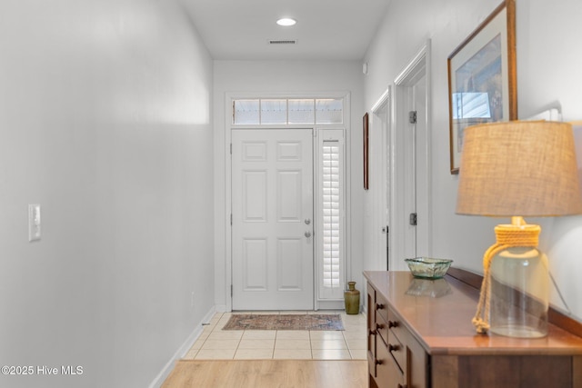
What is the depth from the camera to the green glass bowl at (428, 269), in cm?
198.5
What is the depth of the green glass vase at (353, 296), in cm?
512.9
